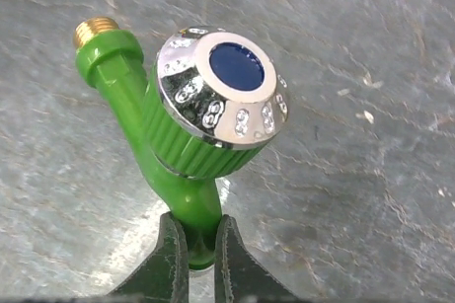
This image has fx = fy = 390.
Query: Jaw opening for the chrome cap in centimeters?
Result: 3.6
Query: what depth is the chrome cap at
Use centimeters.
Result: 9.2
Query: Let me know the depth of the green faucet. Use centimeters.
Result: 9.1
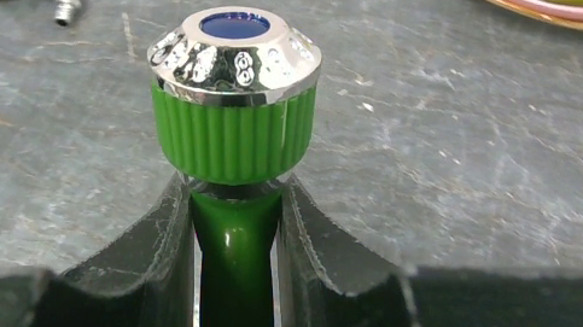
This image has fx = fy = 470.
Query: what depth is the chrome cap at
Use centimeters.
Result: 9.3
